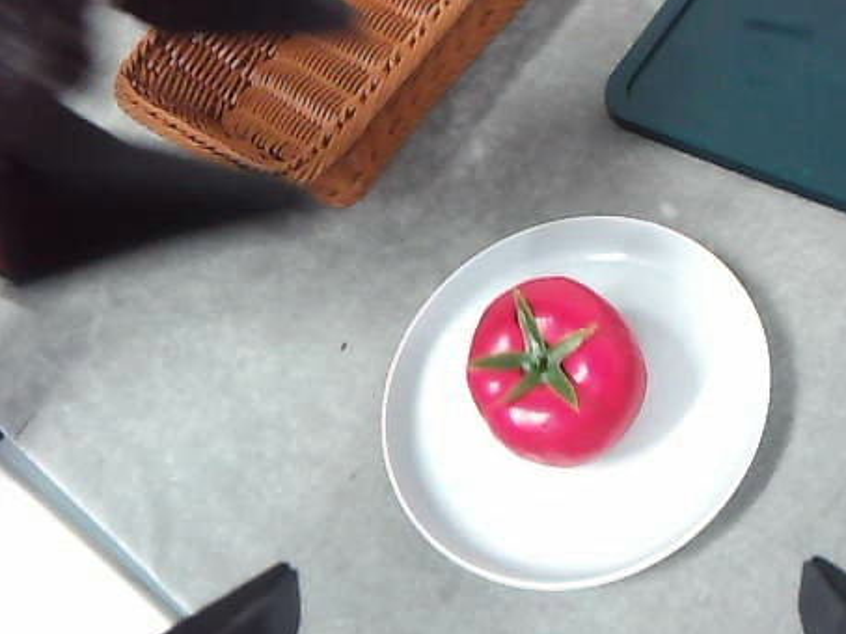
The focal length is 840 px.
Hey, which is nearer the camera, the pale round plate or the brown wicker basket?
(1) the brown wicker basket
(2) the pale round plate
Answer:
(2) the pale round plate
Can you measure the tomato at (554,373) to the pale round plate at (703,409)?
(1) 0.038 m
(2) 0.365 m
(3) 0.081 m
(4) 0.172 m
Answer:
(3) 0.081 m
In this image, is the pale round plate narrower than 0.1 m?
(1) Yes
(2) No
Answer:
(2) No
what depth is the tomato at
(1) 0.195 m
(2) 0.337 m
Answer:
(2) 0.337 m
